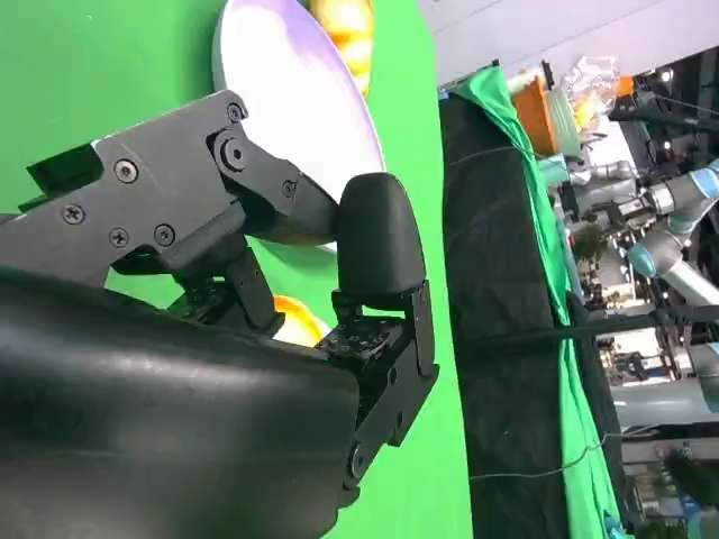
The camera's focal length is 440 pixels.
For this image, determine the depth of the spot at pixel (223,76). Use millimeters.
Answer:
228 mm
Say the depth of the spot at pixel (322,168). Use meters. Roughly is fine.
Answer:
0.33 m
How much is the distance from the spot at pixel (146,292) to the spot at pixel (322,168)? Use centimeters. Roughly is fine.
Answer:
17 cm
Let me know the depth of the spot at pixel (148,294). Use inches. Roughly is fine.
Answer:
8 in
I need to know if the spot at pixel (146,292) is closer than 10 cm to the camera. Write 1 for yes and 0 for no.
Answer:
0
